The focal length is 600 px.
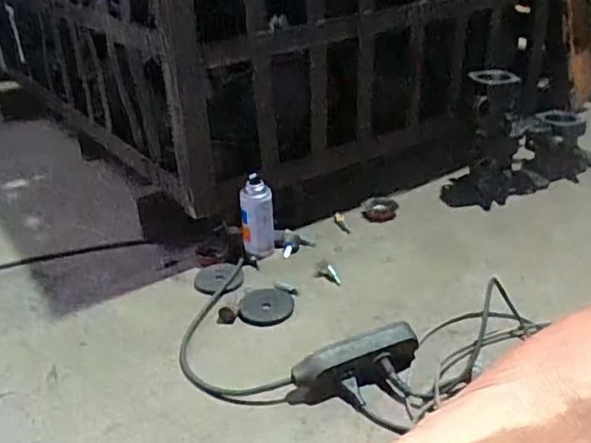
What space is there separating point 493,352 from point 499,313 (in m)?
0.076

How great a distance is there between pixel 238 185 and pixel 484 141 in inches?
21.85

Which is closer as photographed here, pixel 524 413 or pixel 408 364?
pixel 524 413

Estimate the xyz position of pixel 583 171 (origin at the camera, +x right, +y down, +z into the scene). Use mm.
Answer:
(667, -115, 1399)

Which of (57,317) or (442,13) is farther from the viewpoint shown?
(442,13)

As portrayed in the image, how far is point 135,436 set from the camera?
752mm

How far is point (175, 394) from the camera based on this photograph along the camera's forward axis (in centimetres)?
82.0

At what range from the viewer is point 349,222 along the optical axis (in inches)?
49.39

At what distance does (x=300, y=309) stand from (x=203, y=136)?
0.327 meters

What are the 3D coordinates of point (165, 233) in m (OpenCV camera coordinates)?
(-0.260, 0.025, 1.196)

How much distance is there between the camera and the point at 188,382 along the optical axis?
0.839 metres

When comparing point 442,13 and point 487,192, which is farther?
point 487,192

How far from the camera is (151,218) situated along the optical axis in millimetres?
1166

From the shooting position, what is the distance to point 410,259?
1.122 meters

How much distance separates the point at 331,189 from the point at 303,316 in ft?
1.309

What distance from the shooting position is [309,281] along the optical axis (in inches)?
42.38

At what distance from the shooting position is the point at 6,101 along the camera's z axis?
2.258 m

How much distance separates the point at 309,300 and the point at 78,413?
0.407 metres

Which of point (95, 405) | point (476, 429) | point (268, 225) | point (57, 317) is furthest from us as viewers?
point (268, 225)

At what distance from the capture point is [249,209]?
1117mm

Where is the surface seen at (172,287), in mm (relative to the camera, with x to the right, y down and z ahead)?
(-225, 120, 1095)

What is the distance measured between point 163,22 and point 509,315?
28.82 inches

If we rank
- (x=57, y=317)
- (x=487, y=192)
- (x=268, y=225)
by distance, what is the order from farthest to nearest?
(x=487, y=192) → (x=268, y=225) → (x=57, y=317)
